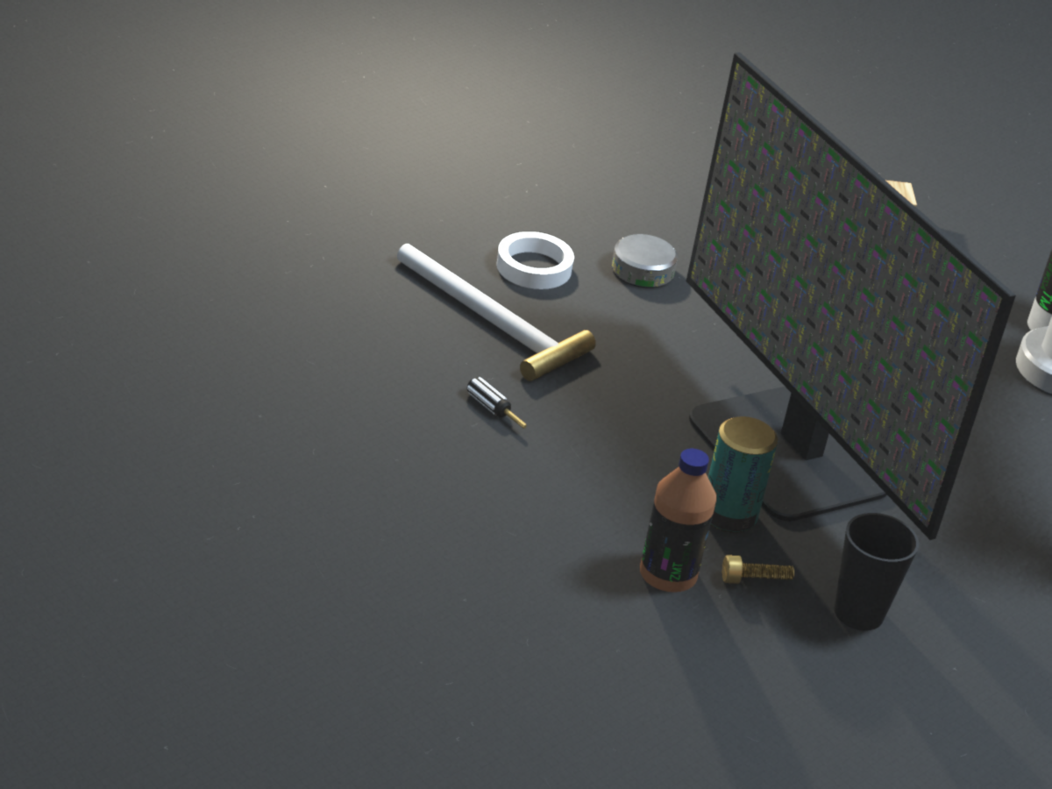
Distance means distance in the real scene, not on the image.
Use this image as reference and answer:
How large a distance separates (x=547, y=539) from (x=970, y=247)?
948mm

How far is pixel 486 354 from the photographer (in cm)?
251.2

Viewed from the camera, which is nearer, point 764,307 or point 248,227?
point 764,307

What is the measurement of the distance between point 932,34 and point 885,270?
4.471 ft

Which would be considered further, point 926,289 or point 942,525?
point 942,525

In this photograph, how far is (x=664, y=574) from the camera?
2189 millimetres

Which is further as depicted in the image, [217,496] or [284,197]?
[284,197]

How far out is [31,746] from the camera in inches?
75.16

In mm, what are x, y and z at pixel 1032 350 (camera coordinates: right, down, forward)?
(654, -57, 2616)

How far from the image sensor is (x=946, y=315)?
2104 mm

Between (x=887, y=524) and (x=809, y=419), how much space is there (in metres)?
0.237

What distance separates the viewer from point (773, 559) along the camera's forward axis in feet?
7.440

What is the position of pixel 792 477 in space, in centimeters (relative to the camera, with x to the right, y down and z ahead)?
(31.2, 9.7, 237.6)

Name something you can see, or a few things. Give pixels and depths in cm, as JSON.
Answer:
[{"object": "cup", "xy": [872, 568], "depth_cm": 212.7}, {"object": "hammer", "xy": [501, 317], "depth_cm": 254.3}]

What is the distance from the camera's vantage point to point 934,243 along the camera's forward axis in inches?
82.64

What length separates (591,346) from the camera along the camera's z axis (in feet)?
8.299

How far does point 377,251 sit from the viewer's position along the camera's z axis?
8.753ft

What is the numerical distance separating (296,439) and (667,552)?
18.12 inches
